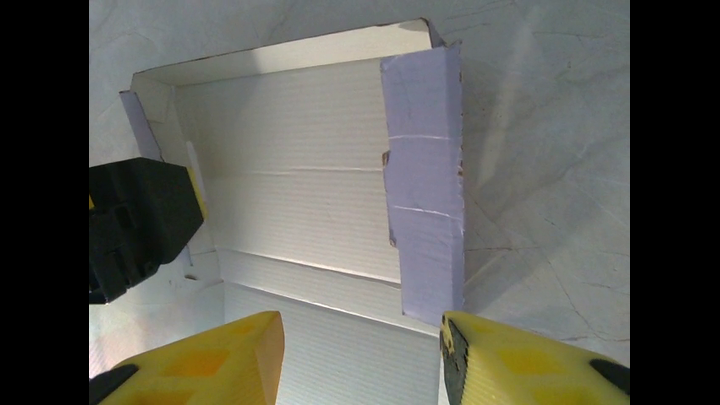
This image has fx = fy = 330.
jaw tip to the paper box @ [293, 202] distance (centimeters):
15.1
